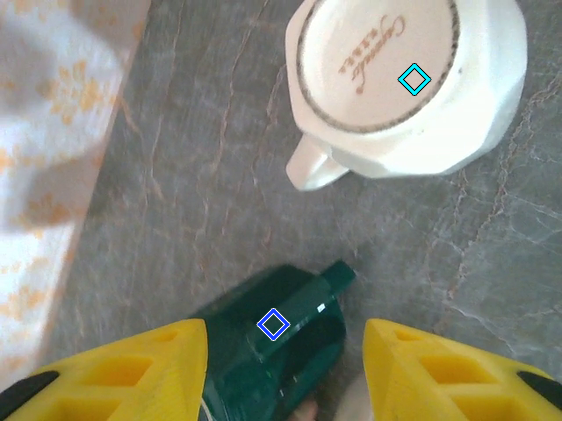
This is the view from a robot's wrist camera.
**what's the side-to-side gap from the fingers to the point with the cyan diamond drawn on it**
right by 3.4 cm

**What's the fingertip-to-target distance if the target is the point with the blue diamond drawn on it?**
8.2 cm

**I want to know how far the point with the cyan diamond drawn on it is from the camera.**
9.0 cm

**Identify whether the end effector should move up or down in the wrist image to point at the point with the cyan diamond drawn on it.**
up

